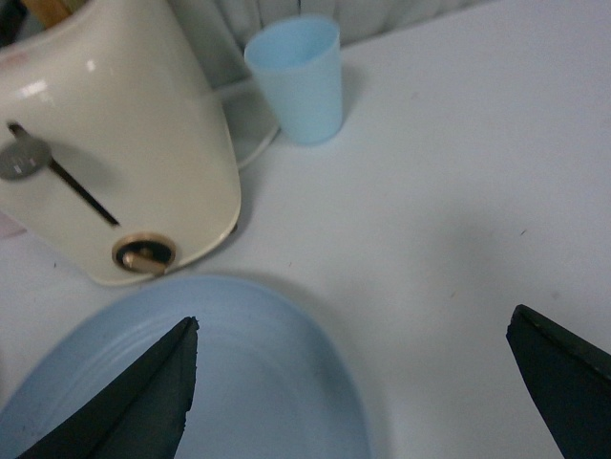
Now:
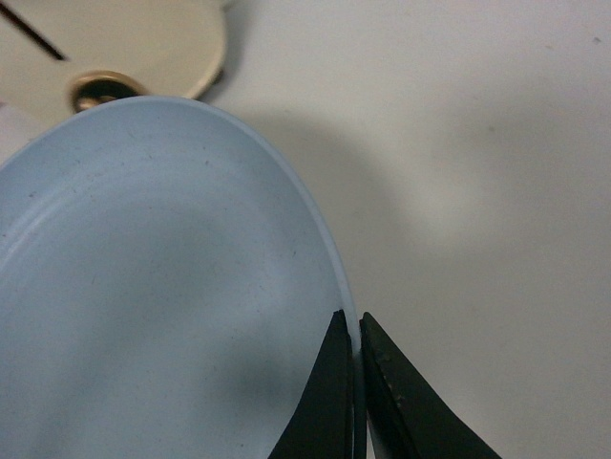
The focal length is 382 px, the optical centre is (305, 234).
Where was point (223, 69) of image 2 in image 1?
[236, 220]
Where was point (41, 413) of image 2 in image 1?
out of view
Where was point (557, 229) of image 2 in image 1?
[514, 382]
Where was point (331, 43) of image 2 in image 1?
[327, 208]
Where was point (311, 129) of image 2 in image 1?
[312, 281]
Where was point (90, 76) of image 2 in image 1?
[133, 237]
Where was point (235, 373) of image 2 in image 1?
out of view
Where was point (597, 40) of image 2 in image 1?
[528, 228]
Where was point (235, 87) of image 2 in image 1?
[246, 237]
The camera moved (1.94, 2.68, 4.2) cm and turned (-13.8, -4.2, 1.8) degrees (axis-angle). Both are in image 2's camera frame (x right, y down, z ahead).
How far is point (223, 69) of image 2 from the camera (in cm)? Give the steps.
In image 1: (236, 220)
Lens distortion: small
Without the rotation = (236, 220) rotated by (13.8, 4.2, -1.8) degrees = (261, 128)
Shift in y = 128 − 69 = 59 px
Pixels from centre = 128 − 234 = -106 px
Depth = (focal length × move down − pixels from centre × move ahead) ÷ shift = (382 × 2.68 − (-106) × 4.2) ÷ 59 = (1023.76 − (-445.2)) ÷ 59 = 1468.96 ÷ 59 = 24.9 cm
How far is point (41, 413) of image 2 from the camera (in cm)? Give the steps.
In image 1: out of view, so can't triangulate
Estimated depth ≈ 15.0 cm
